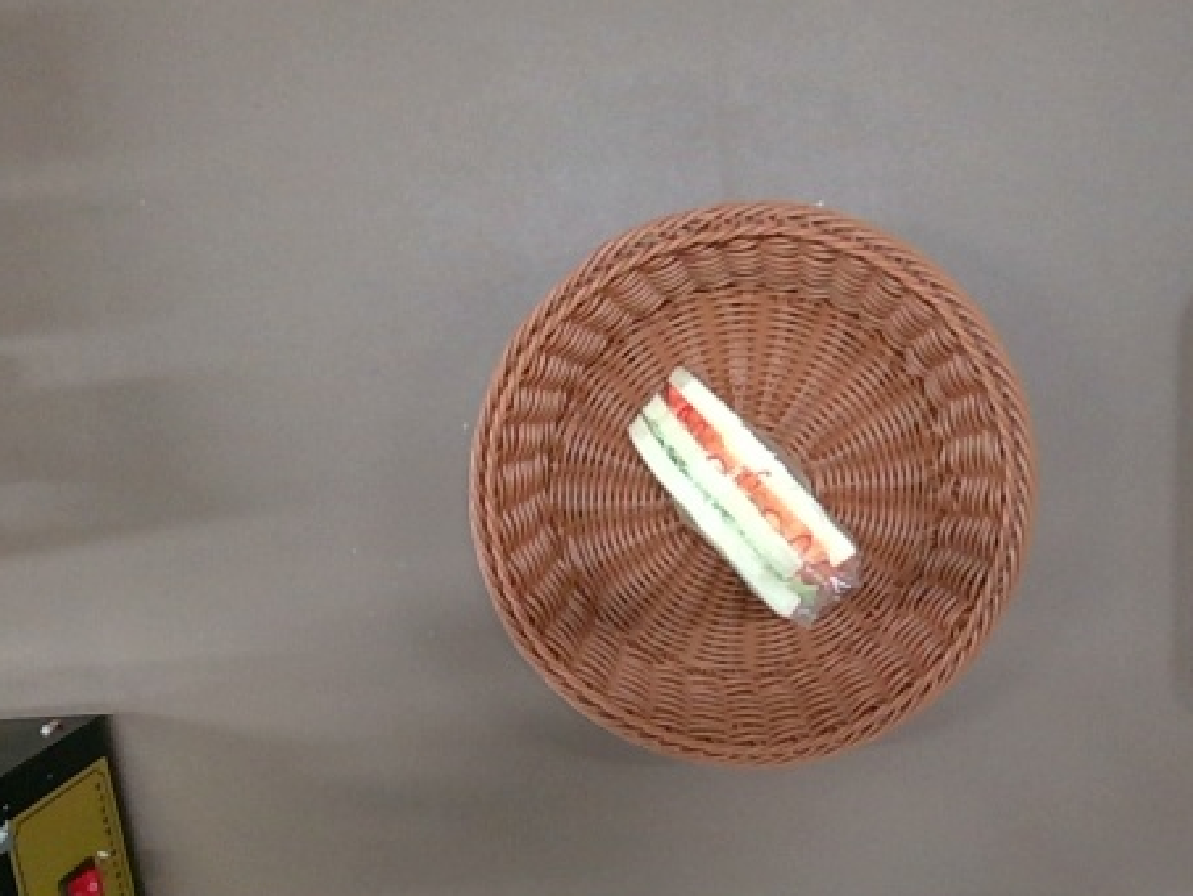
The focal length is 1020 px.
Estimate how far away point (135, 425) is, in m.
0.58
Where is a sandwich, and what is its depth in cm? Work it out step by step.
Location: (741, 494)
Edge pixels: (700, 533), (781, 462)
Apparent size = √((781 − 700)² + (533 − 462)²) = 108 px
Actual size ≈ 5.2 cm
Distance = focal length × actual size / apparent size = 1020 × 5.2 / 108 = 49.1 cm
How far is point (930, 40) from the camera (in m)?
0.53
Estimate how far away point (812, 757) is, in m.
0.56
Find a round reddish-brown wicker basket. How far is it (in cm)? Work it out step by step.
Location: (567, 560)
Edge pixels: (470, 483), (1033, 483)
Apparent size = 1033 − 470 = 563 px
Actual size ≈ 29.1 cm
Distance = focal length × actual size / apparent size = 1020 × 29.1 / 563 = 52.7 cm
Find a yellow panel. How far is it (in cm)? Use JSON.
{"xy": [27, 892], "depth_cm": 53.1}
